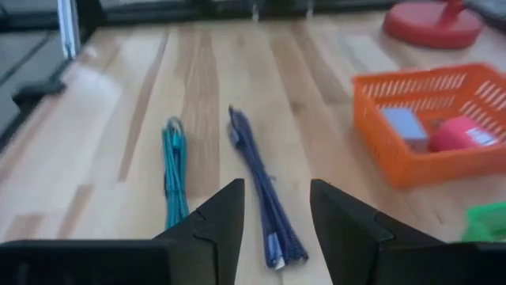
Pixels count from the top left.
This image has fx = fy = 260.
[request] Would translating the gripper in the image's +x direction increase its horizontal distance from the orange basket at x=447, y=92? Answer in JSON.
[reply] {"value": false}
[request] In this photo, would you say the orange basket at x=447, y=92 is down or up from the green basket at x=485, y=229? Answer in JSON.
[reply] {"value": "up"}
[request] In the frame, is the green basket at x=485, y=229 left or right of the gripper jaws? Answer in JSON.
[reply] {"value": "right"}
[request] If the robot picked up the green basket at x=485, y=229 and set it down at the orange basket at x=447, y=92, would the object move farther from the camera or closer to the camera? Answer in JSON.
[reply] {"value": "farther"}
